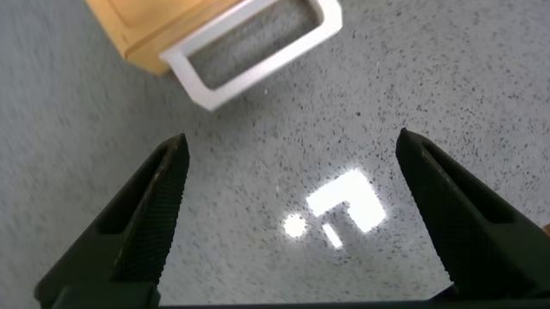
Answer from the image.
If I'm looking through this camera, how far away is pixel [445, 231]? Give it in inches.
About 3 inches.
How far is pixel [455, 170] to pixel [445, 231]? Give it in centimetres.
That's roughly 2 centimetres.
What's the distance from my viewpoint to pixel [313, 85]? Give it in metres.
I'd estimate 0.28 metres.
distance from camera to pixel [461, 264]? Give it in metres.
About 0.08 metres.
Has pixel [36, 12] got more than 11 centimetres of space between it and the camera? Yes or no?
yes
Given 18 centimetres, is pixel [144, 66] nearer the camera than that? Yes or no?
no
